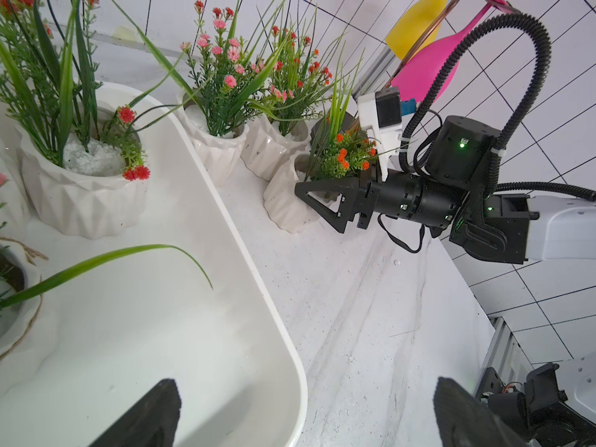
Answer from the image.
In the photo, the white flower pot near x=268, y=149 is found to the left of the gripper.
In the photo, the orange-flowered potted gypsophila near x=80, y=124 is found to the left of the gripper.
Per the wrist feed, pointing the jaws at the white flower pot near x=268, y=149 needs a move up.
Seen from the camera, the orange-flowered potted gypsophila near x=80, y=124 lies at a depth of 0.21 m.
